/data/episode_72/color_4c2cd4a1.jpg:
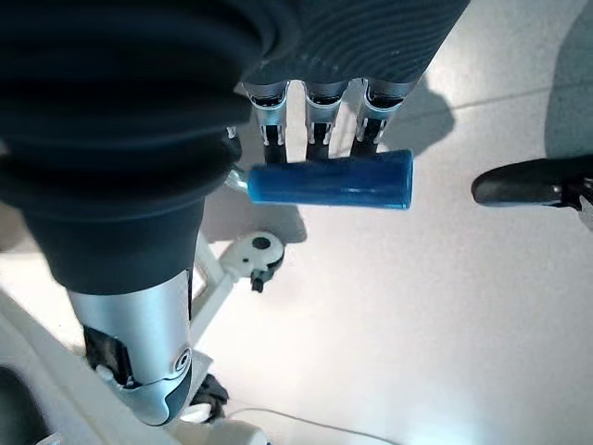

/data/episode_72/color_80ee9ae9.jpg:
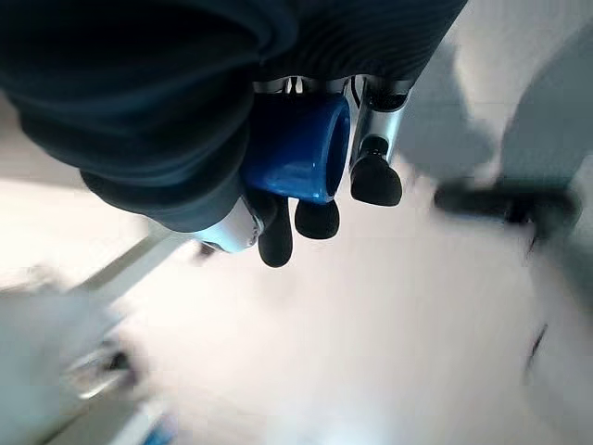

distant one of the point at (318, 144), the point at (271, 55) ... the point at (318, 144)
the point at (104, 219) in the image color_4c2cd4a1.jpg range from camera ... 6.9 centimeters
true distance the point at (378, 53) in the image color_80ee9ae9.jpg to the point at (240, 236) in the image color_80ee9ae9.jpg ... 7.0 centimeters
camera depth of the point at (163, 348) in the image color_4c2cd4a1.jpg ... 20.1 centimeters
